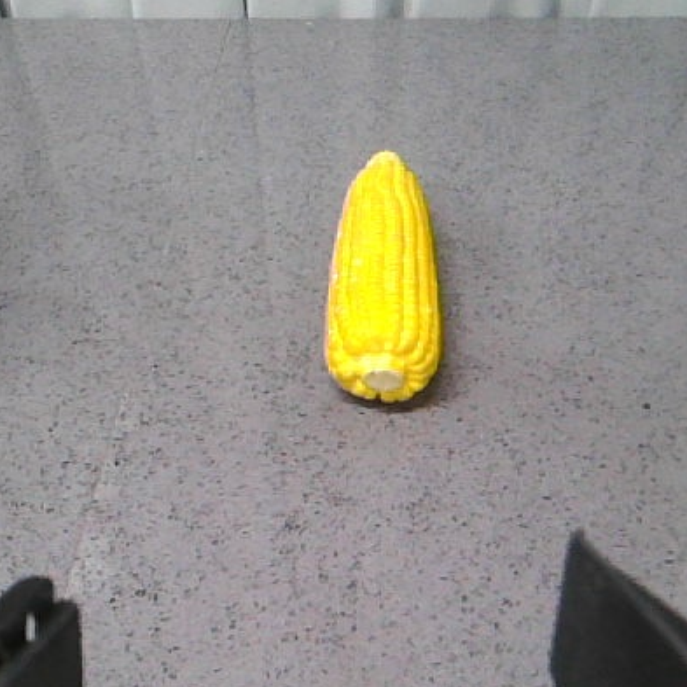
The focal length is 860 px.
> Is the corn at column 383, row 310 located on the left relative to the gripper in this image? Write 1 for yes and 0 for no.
0
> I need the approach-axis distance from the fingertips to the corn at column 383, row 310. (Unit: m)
0.261 m along the approach axis.
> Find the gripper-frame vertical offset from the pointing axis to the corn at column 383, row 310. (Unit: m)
You'd move 0.024 m down.
